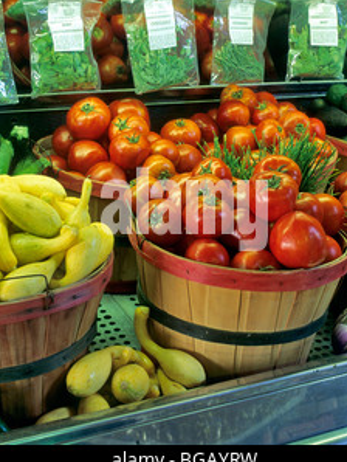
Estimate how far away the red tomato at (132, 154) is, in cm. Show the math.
Opposite edges: (108, 149), (151, 149)
Physical span ≈ 16.2 cm
Apparent span = 151 - 108 = 43 px
Focal length ≈ 590 px
Depth = focal length * physical span / apparent span = 590 * 16.2 / 43 = 222.3 cm
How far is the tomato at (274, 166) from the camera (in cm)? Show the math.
Opposite edges: (254, 168), (302, 178)
Physical span ≈ 15.0 cm
Apparent span = sqrt((302 - 254)^2 + (178 - 168)^2) = 49 px
Depth = focal length * physical span / apparent span = 590 * 15.0 / 49 = 180.6 cm
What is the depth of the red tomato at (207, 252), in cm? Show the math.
Opposite edges: (185, 251), (230, 260)
Physical span ≈ 12.6 cm
Apparent span = sqrt((230 - 185)^2 + (260 - 251)^2) = 46 px
Depth = focal length * physical span / apparent span = 590 * 12.6 / 46 = 161.6 cm
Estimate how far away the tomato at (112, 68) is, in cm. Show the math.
Opposite edges: (98, 70), (129, 70)
Physical span ≈ 13.6 cm
Apparent span = 129 - 98 = 31 px
Depth = focal length * physical span / apparent span = 590 * 13.6 / 31 = 258.8 cm
